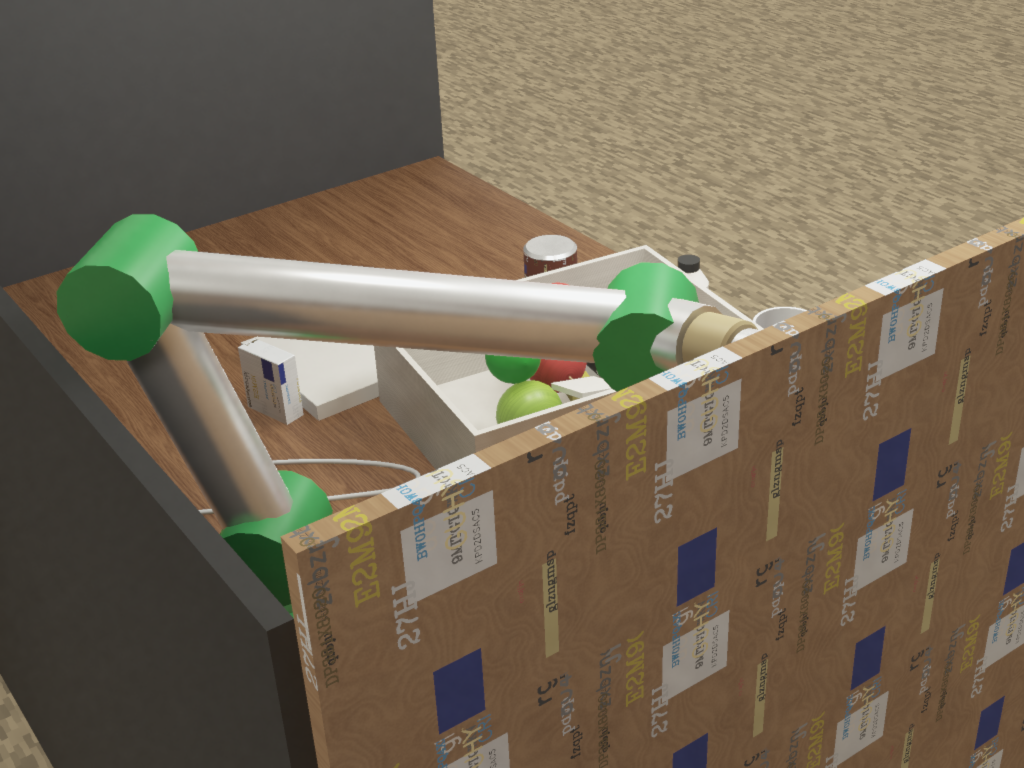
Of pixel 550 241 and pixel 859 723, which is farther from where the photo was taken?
pixel 550 241

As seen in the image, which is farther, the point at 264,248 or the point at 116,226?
the point at 264,248

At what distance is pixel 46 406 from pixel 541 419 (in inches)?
20.81

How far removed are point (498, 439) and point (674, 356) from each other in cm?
29.6

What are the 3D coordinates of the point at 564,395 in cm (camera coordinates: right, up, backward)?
(6.7, -1.5, -177.4)

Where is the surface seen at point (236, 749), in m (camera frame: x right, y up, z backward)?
(-0.217, -0.287, -1.090)

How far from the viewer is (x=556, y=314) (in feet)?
4.248

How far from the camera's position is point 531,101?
465.8cm

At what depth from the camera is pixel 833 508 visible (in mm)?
1107

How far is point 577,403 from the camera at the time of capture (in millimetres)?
1539

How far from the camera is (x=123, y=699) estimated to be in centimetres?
144.3

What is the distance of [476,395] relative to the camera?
70.18 inches

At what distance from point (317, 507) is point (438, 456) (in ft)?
0.882

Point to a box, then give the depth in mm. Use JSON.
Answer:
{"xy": [271, 381], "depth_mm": 1726}

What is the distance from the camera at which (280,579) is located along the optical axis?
4.387 feet

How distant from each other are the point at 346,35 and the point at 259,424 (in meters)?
0.815

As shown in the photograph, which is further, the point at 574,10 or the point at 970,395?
the point at 574,10

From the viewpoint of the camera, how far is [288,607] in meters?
1.383
